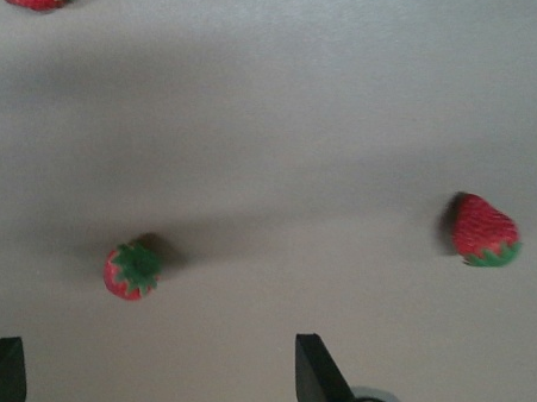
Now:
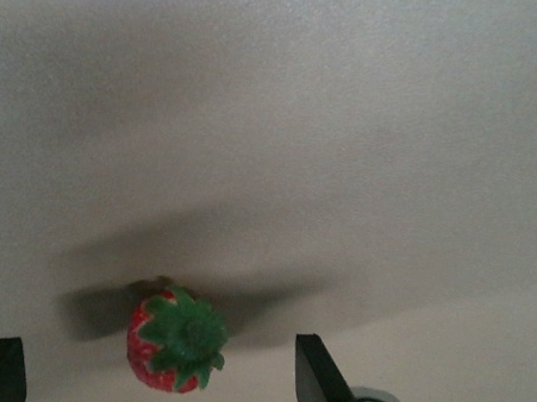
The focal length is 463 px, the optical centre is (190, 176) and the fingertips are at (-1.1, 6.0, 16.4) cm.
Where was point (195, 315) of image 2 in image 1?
[143, 256]
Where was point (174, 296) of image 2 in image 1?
[133, 245]
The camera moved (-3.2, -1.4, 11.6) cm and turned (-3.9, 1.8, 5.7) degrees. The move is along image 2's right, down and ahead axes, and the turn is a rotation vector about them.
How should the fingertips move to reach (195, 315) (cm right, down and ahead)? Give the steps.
In image 1: (143, 256)
Lens distortion: small
Without the rotation = (143, 256) rotated by (3.9, -1.8, -5.7) degrees = (135, 229)
Shift in y = 229 − 315 = -86 px
Pixels from centre = 229 − 176 = 53 px
Depth = (focal length × move down − pixels from centre × move ahead) ÷ shift = (463 × (-1.4) − 53 × 11.6) ÷ (-86) = (-648.2 − 614.8) ÷ (-86) = -1263 ÷ (-86) = 14.7 cm
Right of the camera = (x − centre x) × depth ÷ focal length = (195 − 190) × 14.7 ÷ 463 = 0.2 cm
Down from the camera = (y − centre y) × depth ÷ focal length = (315 − 176) × 14.7 ÷ 463 = 4.4 cm
Offset = (right, down, depth) − fingertips = (0.2, 4.4, 14.7) − (-1.1, 6.0, 16.4) = (1.3, -1.6, -1.7) cm
Between the fingers? maybe
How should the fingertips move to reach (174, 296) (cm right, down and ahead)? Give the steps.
In image 1: (133, 245)
Lens distortion: small
Without the rotation = (133, 245) rotated by (3.9, -1.8, -5.7) degrees = (124, 219)
Shift in y = 219 − 296 = -77 px
Pixels from centre = 219 − 176 = 43 px
Depth = (focal length × move down − pixels from centre × move ahead) ÷ shift = (463 × (-1.4) − 43 × 11.6) ÷ (-77) = (-648.2 − 498.8) ÷ (-77) = -1147 ÷ (-77) = 14.9 cm
Right of the camera = (x − centre x) × depth ÷ focal length = (174 − 190) × 14.9 ÷ 463 = -0.5 cm
Down from the camera = (y − centre y) × depth ÷ focal length = (296 − 176) × 14.9 ÷ 463 = 3.9 cm
Offset = (right, down, depth) − fingertips = (-0.5, 3.9, 14.9) − (-1.1, 6.0, 16.4) = (0.6, -2.1, -1.5) cm
Between the fingers? no
